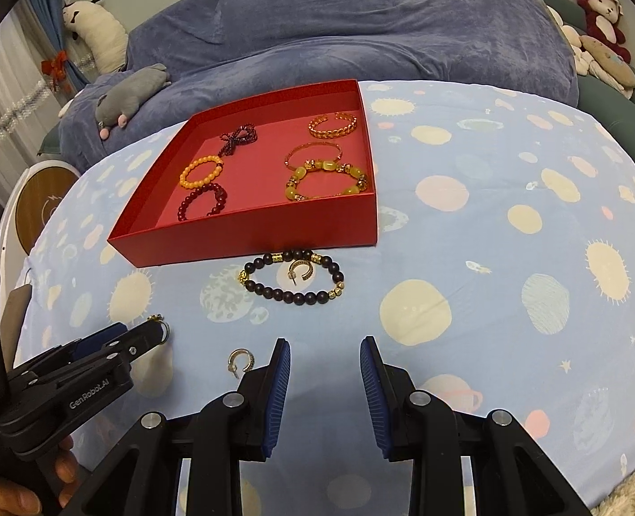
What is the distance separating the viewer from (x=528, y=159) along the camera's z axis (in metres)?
0.231

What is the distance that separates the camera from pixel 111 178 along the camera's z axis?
0.424 meters

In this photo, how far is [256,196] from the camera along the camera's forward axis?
26.3 cm

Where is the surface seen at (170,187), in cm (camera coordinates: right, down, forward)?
(-18.2, -9.0, 30.1)

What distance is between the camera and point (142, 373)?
0.175m

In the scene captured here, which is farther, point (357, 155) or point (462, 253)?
point (357, 155)

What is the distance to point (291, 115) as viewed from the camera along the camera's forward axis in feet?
1.136

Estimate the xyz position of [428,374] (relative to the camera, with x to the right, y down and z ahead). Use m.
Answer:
(0.064, 0.066, 0.140)

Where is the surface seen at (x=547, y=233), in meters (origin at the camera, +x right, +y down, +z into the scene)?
(0.193, -0.025, 0.174)

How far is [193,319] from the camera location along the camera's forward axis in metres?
0.195

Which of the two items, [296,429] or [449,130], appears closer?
[296,429]

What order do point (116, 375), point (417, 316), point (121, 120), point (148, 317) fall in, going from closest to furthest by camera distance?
point (116, 375) → point (417, 316) → point (148, 317) → point (121, 120)

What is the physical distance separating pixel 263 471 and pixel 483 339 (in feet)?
0.509

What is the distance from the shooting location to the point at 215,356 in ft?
0.571

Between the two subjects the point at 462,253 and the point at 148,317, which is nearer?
the point at 462,253

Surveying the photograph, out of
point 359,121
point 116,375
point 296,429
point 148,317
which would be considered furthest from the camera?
point 359,121

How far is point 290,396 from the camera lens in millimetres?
149

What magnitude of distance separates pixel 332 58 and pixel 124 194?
728 mm

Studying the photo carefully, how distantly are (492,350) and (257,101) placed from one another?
0.380 m

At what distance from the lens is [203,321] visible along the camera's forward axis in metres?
0.192

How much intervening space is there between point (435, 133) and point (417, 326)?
0.235 meters

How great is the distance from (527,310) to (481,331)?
4.1 centimetres

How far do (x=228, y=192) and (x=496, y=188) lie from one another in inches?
10.47
